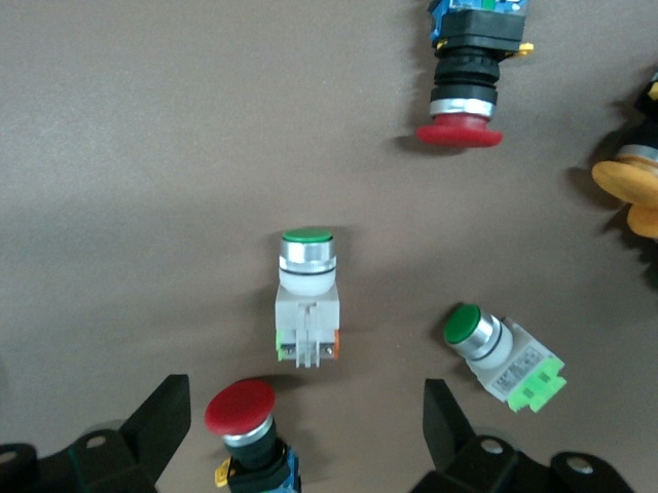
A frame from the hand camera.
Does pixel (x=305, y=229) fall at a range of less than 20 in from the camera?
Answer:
yes
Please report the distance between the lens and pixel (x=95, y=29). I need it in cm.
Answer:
18.0 cm
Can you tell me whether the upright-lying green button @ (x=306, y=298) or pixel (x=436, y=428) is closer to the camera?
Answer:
pixel (x=436, y=428)
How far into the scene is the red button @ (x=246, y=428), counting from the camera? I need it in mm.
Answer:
202 mm
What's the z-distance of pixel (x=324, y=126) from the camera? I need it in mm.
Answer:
197 mm
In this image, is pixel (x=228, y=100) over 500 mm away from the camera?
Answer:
no
